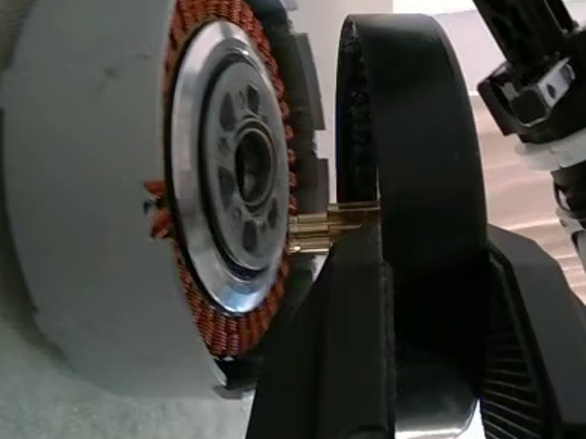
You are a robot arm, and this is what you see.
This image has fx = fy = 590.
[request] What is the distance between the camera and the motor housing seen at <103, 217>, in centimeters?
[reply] About 9.6 cm
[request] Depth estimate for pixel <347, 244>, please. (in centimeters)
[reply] About 7.9 cm
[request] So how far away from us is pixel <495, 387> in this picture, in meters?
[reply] About 0.073 m
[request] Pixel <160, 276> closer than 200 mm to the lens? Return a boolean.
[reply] True
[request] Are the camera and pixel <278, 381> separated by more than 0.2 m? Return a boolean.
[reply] False
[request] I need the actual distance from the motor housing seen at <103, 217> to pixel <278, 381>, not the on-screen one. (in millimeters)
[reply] About 45 mm
